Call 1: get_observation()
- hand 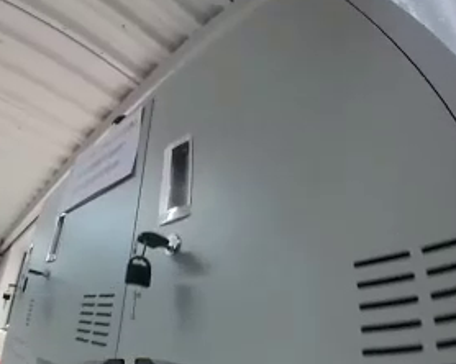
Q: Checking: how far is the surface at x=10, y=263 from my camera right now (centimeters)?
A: approx. 264.8 cm
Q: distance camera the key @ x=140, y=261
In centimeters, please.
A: approx. 18.7 cm
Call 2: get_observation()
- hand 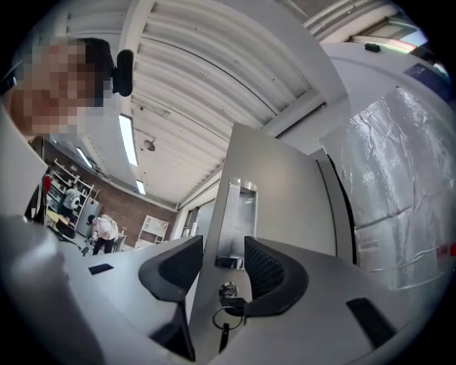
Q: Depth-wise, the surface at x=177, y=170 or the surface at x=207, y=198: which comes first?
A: the surface at x=177, y=170
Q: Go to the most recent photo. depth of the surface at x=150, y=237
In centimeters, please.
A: approx. 364.8 cm
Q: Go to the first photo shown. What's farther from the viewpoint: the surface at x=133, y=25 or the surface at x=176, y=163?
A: the surface at x=133, y=25
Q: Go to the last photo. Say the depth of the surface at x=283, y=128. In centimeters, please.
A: approx. 102.9 cm
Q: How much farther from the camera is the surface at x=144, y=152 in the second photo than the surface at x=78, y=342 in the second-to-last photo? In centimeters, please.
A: 178.7 cm
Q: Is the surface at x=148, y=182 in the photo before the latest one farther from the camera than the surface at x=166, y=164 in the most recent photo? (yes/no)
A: no
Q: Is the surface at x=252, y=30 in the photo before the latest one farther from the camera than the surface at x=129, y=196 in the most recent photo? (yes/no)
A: no
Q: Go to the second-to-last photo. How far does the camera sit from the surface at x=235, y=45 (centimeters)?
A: approx. 32.7 cm
